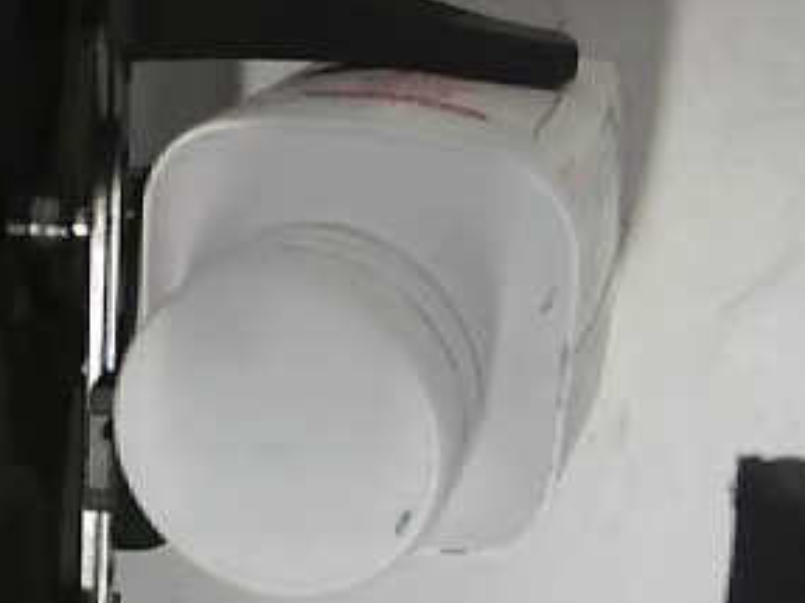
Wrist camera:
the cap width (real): 4 centimeters.
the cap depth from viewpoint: 16 centimeters.
